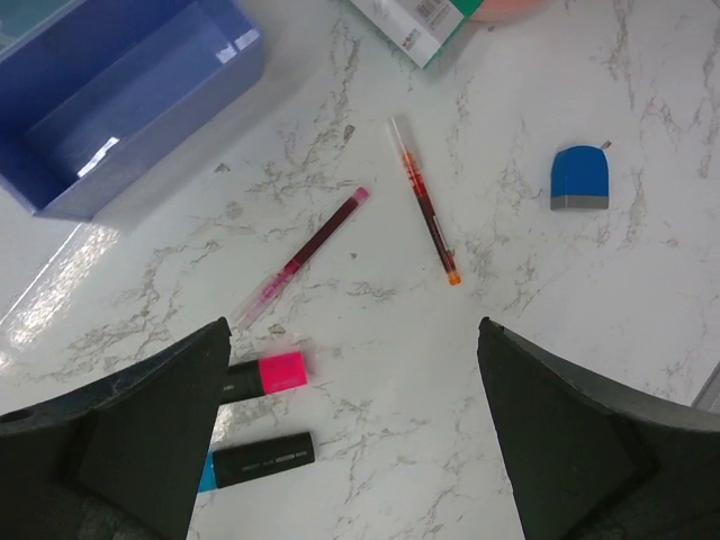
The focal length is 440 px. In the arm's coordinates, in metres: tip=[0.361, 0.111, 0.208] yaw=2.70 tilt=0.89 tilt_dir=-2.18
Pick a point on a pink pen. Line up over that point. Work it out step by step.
Pink pen: pixel (273, 286)
Where the gripper would land: (304, 300)
Error right in the picture ≈ -0.024 m
Error up in the picture ≈ 0.011 m
Picture right, in the arm's axes = (cos(yaw), sin(yaw)) = (cos(2.70), sin(2.70)) = (-0.904, 0.427)
Picture up, in the arm's axes = (-sin(yaw), cos(yaw)) = (-0.427, -0.904)
Move = error right × picture right + error up × picture up = -0.024 × (-0.904, 0.427) + 0.011 × (-0.427, -0.904) = (0.017, -0.020) m
New position = tip + move = (0.361, 0.111) + (0.017, -0.020) = (0.378, 0.091) m
Length of the move = √(0.017² + (-0.020)²) = 0.026 m
Already lined up (within 0.02 m)? 0.026 ≥ 0.02, so no
